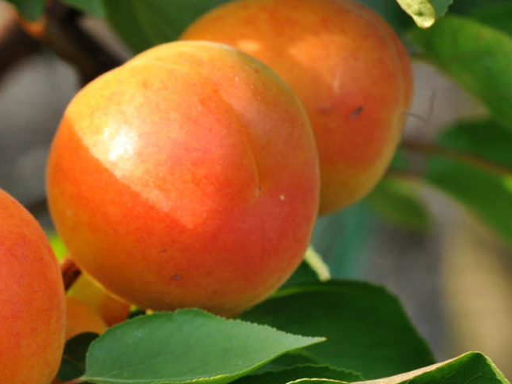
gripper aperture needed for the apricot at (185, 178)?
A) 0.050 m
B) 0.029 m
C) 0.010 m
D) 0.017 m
A)
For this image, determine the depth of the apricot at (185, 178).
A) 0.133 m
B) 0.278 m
B)
